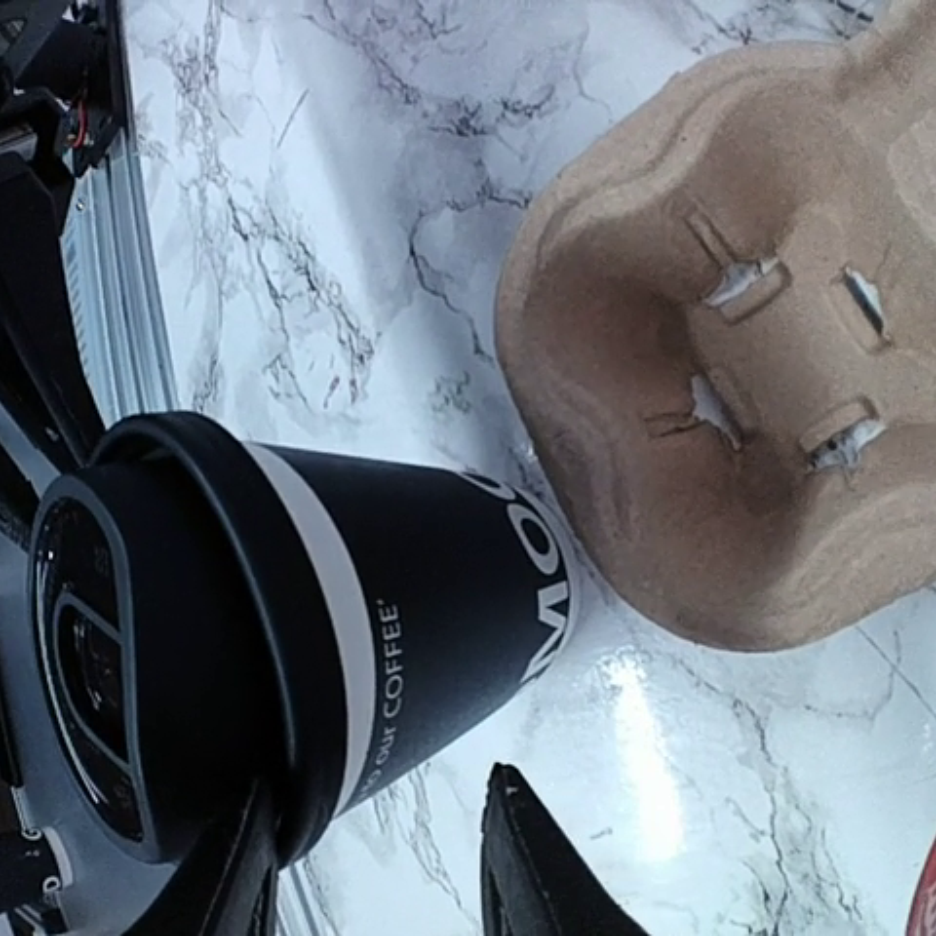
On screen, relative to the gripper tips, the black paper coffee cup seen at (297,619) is higher.
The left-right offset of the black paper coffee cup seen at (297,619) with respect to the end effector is 1.1 cm to the left.
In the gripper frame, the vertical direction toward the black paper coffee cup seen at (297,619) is up.
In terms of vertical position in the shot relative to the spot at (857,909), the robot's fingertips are further up.
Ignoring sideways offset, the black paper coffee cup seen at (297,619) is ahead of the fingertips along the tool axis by 0.9 cm.
